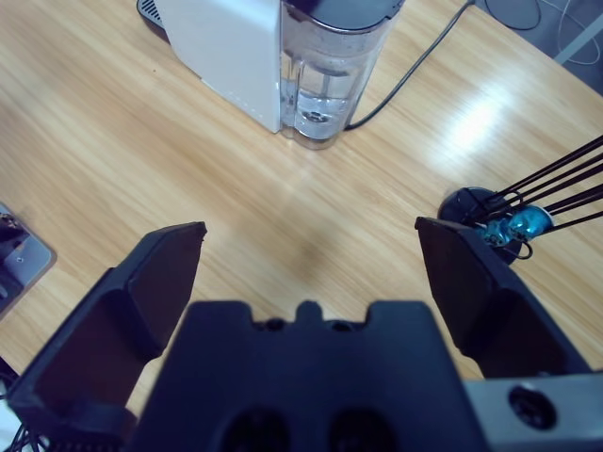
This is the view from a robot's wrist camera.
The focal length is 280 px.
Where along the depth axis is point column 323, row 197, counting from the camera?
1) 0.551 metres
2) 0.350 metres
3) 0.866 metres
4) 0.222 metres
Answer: 2
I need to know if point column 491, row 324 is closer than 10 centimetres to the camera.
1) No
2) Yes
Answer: 2
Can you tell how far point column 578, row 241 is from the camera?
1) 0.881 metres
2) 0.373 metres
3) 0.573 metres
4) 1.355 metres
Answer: 2
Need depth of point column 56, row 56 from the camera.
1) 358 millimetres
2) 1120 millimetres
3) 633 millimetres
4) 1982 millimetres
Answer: 1
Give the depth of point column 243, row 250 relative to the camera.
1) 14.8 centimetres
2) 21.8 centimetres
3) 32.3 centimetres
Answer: 3
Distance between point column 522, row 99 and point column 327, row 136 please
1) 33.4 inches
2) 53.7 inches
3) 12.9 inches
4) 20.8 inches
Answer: 3
